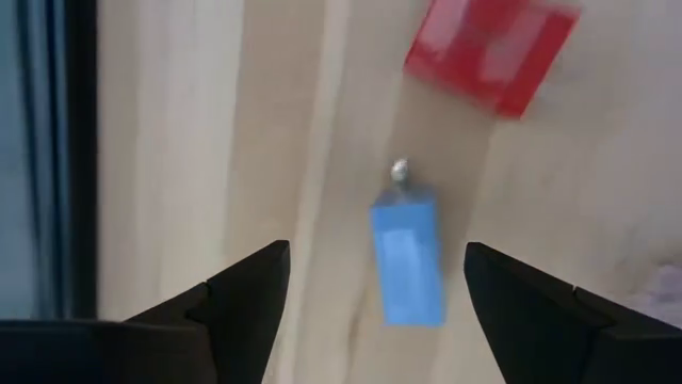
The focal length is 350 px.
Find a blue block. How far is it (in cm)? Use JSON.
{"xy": [407, 262], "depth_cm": 15.2}
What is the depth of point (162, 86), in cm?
21.2
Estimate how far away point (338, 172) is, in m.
0.196
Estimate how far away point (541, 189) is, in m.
0.173
